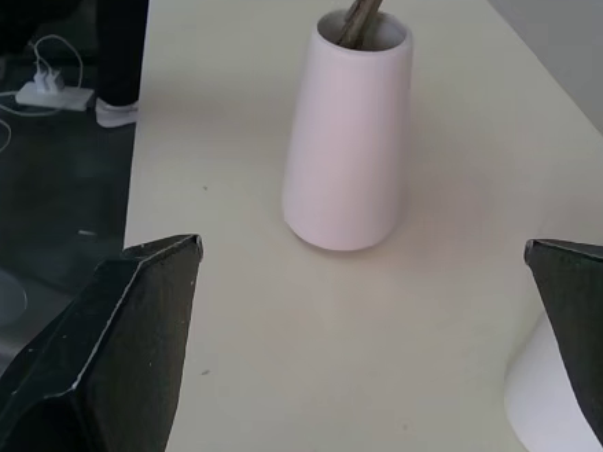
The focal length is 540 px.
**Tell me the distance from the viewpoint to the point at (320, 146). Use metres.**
Estimated at 0.314 m.

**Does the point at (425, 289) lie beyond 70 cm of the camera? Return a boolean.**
False

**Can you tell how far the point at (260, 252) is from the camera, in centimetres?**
Approximately 35.8 cm.

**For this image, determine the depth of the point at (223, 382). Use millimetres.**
Around 296 mm.

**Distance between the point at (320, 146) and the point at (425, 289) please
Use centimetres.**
Straight line: 11.6 cm.

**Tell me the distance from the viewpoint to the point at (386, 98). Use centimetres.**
I'd estimate 28.9 cm.

